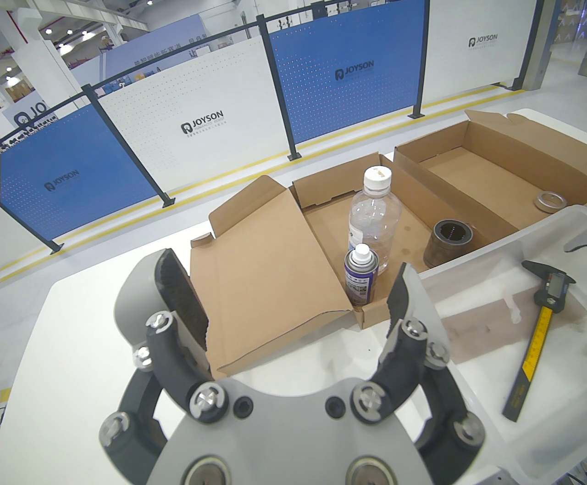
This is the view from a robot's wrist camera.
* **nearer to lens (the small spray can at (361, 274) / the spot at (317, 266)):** The small spray can at (361, 274).
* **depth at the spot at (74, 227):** 235.5 cm.
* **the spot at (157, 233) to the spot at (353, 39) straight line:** 250.6 cm.
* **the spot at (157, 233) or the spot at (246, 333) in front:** The spot at (246, 333).
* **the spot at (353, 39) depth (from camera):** 180.2 cm.
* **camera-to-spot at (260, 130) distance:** 216.9 cm.
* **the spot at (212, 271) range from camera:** 45.3 cm.
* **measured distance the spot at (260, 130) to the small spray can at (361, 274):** 229.0 cm.
